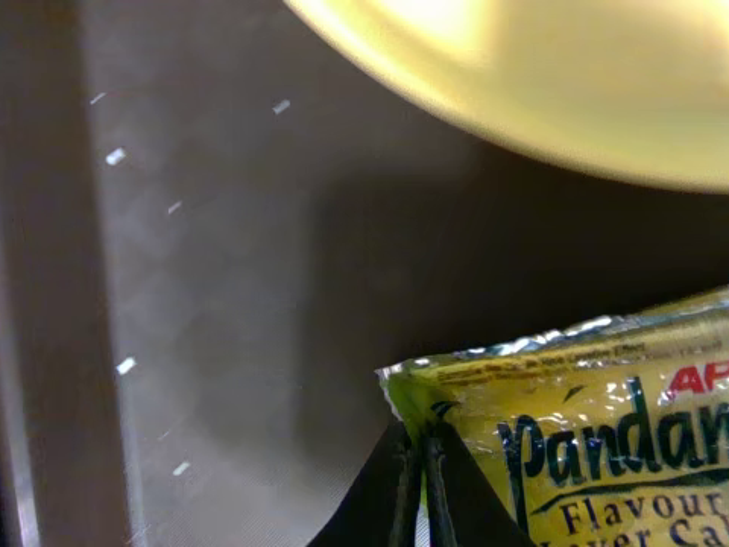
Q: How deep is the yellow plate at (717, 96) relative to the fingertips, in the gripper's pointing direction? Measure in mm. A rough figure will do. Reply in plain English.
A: Looks like 16 mm.
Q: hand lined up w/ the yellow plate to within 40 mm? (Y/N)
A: N.
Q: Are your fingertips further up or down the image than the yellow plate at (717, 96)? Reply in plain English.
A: The fingertips are further down in the image.
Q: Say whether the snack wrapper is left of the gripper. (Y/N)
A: N.
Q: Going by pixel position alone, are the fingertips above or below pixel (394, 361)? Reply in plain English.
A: The fingertips appear below pixel (394, 361) in the photo.
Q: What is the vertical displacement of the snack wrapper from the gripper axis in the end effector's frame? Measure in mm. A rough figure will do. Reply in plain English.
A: The snack wrapper is 10 mm up.
